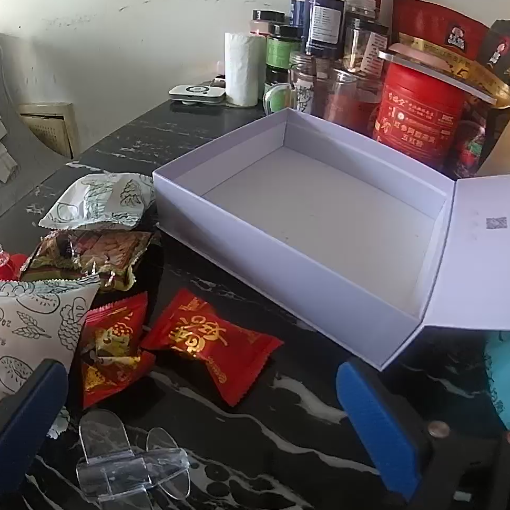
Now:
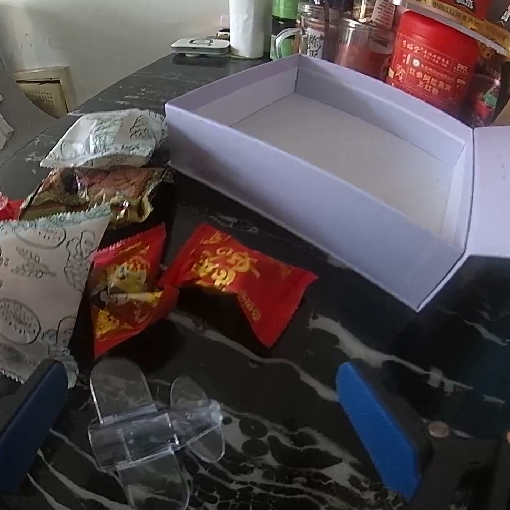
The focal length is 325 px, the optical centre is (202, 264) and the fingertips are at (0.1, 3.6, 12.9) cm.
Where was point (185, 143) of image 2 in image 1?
[171, 210]
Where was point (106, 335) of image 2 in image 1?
[94, 389]
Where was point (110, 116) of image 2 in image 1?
[103, 181]
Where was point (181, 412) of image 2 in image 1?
[155, 457]
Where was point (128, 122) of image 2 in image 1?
[119, 188]
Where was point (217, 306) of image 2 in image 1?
[190, 368]
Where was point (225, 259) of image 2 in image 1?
[197, 328]
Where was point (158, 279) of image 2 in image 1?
[141, 341]
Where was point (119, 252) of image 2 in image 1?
[107, 313]
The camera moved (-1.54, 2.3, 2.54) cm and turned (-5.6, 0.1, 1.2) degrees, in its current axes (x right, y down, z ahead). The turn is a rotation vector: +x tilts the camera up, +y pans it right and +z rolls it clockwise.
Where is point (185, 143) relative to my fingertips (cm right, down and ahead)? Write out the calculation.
Match in image 1: (171, 210)
Lens distortion: too large to triangulate
Depth by eye: about 24.7 cm
Right of the camera: about -1.4 cm
Down from the camera: about -9.7 cm
From the fingertips = (right, down, depth) - fingertips = (-1.4, -9.7, 24.7) - (0.1, 3.6, 12.9) = (-1.5, -13.3, 11.8) cm
Between the fingers? no
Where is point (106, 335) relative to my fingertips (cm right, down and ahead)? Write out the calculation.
Match in image 1: (94, 389)
Lens distortion: too large to triangulate
Depth by eye: about 16.5 cm
Right of the camera: about -5.1 cm
Down from the camera: about 3.8 cm
From the fingertips = (right, down, depth) - fingertips = (-5.1, 3.8, 16.5) - (0.1, 3.6, 12.9) = (-5.2, 0.2, 3.6) cm
Between the fingers? no
